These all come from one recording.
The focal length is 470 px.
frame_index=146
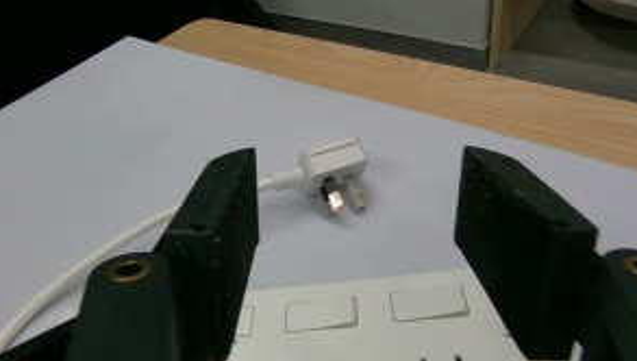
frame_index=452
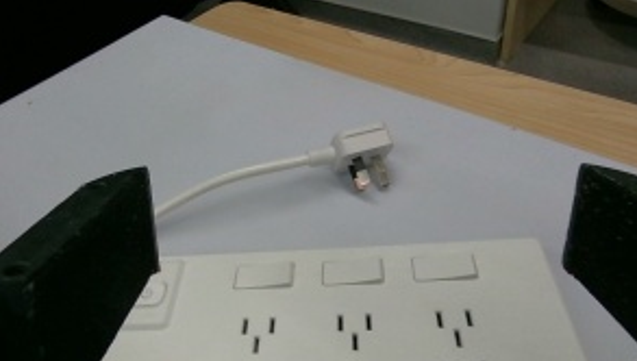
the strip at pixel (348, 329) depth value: 0.21m.
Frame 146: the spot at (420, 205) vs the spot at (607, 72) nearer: The spot at (420, 205).
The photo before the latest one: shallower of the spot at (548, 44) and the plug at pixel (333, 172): The plug at pixel (333, 172).
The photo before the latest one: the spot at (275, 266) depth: 0.25m.
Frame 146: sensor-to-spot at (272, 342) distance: 0.19m.
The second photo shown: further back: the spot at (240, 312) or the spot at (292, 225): The spot at (292, 225).
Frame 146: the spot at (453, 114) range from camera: 0.35m.
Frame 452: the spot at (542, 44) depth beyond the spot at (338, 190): 1.16m.
